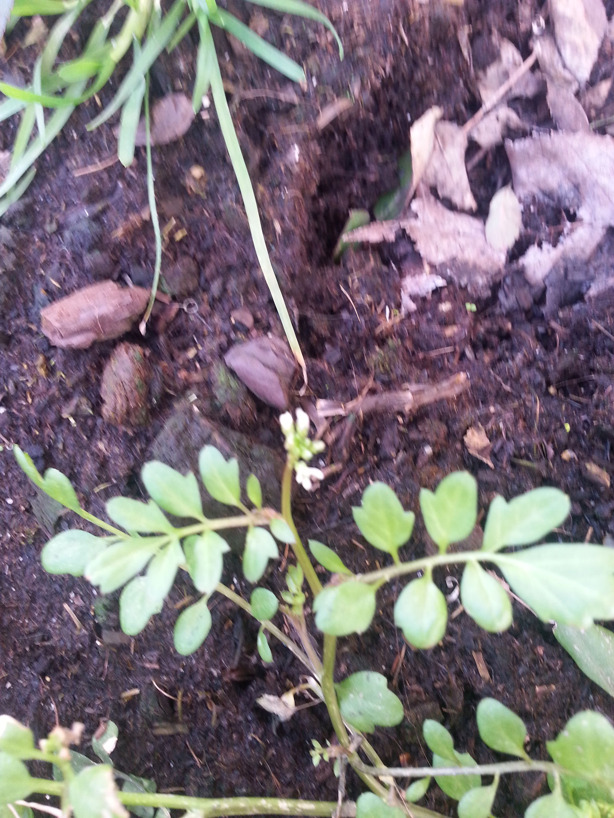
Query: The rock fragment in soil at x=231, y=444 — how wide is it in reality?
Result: 16 millimeters
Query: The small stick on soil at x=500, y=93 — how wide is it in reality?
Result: 2 millimeters
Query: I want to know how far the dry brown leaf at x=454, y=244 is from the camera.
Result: 163 millimeters
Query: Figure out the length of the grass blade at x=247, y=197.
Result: 76 millimeters
